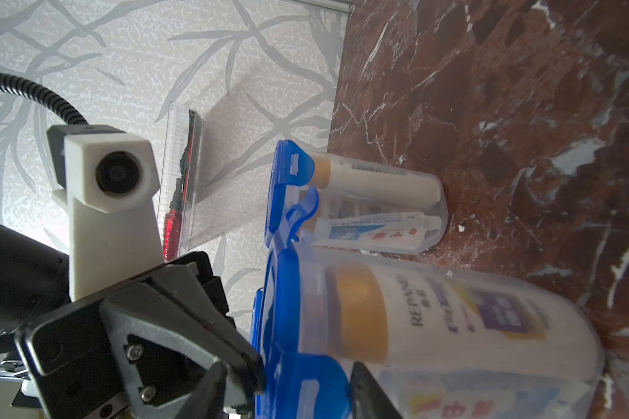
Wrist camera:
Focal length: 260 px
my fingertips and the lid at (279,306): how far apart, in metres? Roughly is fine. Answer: 0.02
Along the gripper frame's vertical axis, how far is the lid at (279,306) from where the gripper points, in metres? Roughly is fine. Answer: 0.02 up
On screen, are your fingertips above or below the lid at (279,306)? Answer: below
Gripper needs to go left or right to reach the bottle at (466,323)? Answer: right
